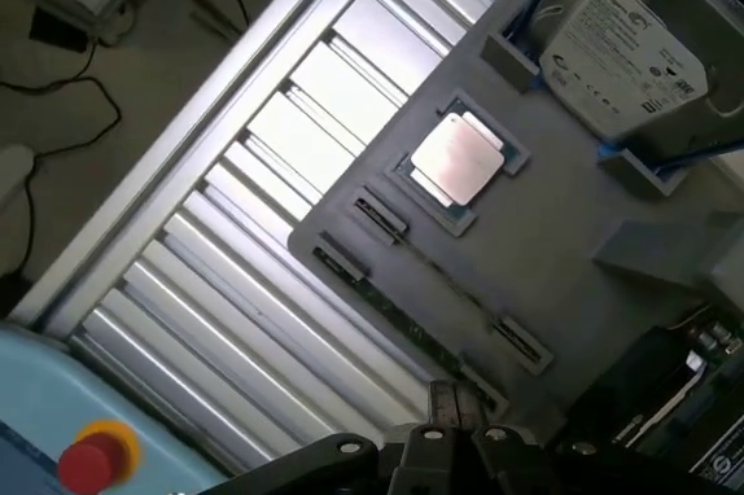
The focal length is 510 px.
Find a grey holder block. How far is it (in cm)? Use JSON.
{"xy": [620, 165], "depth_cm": 27.4}
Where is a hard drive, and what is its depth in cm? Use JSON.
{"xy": [664, 58], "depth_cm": 19.2}
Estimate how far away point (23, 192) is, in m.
1.14
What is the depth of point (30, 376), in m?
0.27
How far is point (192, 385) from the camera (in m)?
0.32
